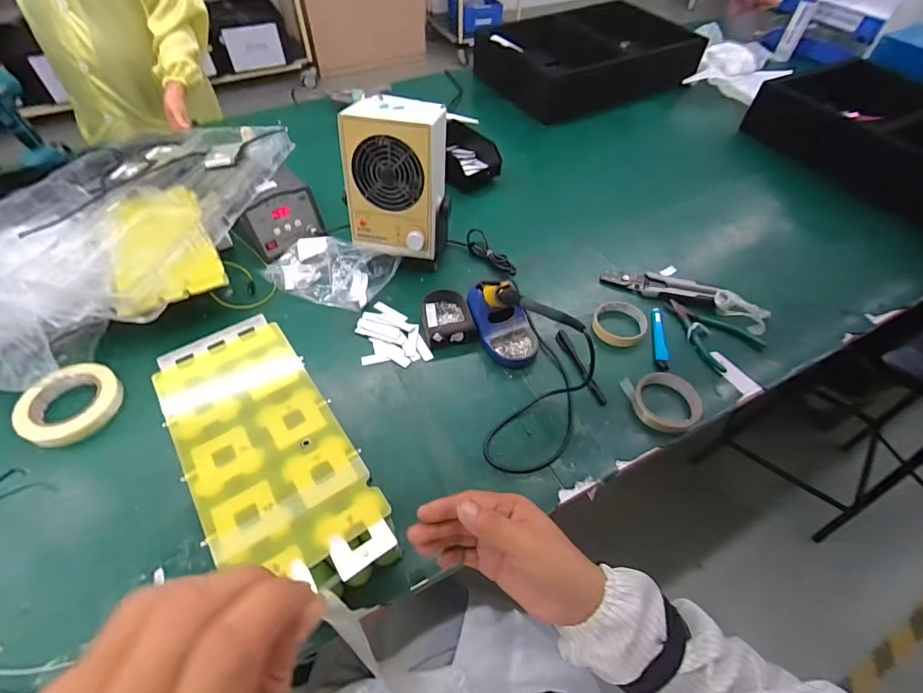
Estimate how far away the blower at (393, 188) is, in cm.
73.2
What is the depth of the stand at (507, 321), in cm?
67.8
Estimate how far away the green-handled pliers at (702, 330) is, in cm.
71.6
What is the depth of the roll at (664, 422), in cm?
62.6
